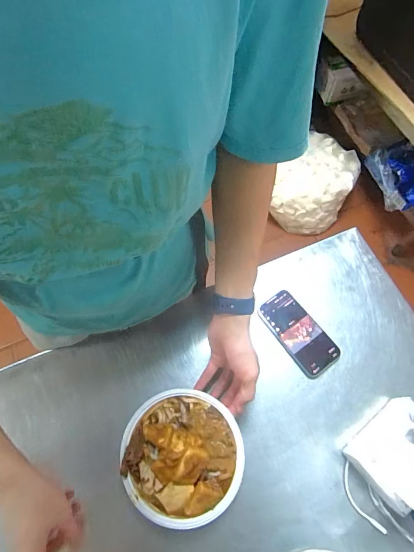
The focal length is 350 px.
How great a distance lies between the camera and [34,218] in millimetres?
280

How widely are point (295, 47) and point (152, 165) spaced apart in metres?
0.147

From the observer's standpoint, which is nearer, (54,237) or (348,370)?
(54,237)

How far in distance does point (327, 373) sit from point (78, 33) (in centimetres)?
56.4

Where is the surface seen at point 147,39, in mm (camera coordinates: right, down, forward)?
(-33, -129, 184)

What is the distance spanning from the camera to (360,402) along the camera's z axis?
56.5 cm

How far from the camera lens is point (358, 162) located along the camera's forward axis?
4.656ft

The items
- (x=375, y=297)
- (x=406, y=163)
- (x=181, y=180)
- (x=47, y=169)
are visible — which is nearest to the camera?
(x=47, y=169)

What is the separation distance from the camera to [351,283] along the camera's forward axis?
2.099 ft

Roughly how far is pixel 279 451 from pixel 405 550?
7.85 inches

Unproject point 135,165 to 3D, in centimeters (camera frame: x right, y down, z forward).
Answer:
(-5.3, -8.2, 25.3)

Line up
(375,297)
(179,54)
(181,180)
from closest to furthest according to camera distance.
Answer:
(179,54)
(181,180)
(375,297)

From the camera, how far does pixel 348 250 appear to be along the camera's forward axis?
0.666 meters

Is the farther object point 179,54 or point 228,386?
point 228,386

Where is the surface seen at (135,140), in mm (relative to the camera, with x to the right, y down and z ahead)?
(-48, -92, 232)

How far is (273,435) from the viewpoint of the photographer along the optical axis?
556 mm

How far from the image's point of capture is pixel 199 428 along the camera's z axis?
504 millimetres

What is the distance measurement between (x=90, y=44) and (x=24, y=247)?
0.186 meters

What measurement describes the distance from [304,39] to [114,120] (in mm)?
165

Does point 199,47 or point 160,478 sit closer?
point 199,47

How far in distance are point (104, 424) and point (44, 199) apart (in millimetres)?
446

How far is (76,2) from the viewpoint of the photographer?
159mm

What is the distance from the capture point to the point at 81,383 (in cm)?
58.1
